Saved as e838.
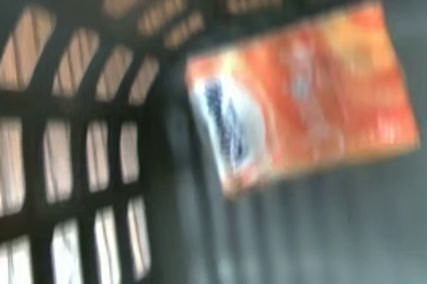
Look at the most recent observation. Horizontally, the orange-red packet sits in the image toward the right.
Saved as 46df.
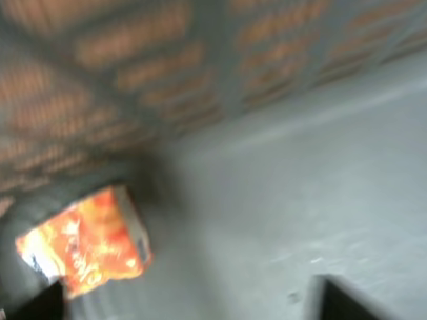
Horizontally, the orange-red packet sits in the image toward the left.
